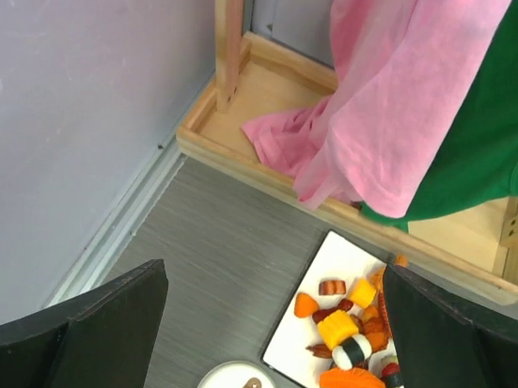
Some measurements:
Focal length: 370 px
(1) Am I to the right of the white plate at (342, 260), meaning I should slide left? Write 1 for yes and 0 for no.
Solution: 0
(2) How far is the white lid displaced sideways from the gripper fingers in m? Leave out the unit. Count right as positive.
Solution: -0.070
(3) I'm aiming for the food at (355, 382): left or right from here?
Solution: right
